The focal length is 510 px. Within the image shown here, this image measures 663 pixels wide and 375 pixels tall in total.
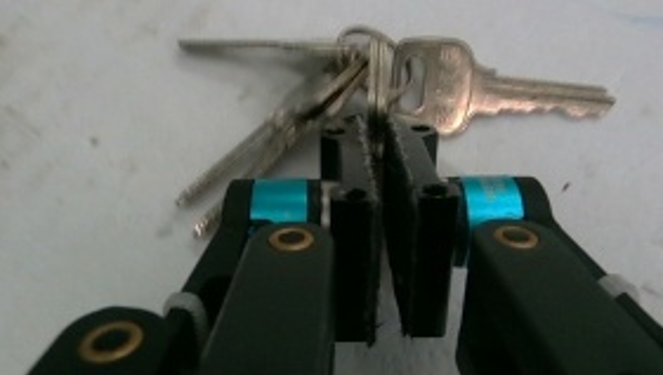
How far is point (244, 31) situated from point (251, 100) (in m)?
0.023

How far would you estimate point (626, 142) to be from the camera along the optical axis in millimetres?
113

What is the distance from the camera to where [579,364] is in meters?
0.050

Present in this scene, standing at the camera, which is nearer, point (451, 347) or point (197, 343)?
point (197, 343)

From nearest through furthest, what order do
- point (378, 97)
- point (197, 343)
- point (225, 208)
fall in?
point (197, 343), point (225, 208), point (378, 97)

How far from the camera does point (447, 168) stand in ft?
0.370

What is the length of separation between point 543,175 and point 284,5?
3.17 inches

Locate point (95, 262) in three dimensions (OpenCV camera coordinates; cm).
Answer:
(-5.0, 1.6, 10.9)

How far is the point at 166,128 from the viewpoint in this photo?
12.4cm

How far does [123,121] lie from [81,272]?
1.51 inches

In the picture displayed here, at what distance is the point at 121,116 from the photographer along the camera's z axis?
12.6 cm

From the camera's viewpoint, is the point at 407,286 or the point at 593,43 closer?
the point at 407,286

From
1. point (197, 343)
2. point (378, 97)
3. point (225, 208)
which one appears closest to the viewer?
point (197, 343)

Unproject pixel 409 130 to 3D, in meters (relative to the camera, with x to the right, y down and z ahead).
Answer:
(0.015, -0.011, 0.096)

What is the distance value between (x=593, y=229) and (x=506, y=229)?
0.141 feet

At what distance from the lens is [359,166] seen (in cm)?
8.8

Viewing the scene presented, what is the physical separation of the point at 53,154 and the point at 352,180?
0.264 feet

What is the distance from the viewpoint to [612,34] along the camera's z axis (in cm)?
12.7

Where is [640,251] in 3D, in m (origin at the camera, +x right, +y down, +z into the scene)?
(0.062, 0.013, 0.102)

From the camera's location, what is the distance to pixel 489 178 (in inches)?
3.35

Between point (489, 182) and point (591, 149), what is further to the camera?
point (591, 149)

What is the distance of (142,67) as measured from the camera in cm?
13.3
